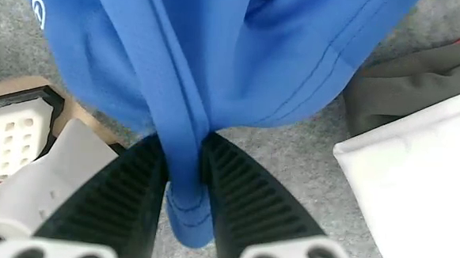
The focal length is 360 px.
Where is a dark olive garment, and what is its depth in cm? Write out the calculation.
Pixel: (397, 89)
Edges: (393, 59), (414, 112)
Apparent size = sqrt((414 - 393)^2 + (112 - 59)^2) = 57 px
Actual size: about 3.2 cm
Distance = focal length * actual size / apparent size = 360 * 3.2 / 57 = 20.2 cm
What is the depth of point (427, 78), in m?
0.189
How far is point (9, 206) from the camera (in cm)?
12.1
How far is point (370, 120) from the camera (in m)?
0.191
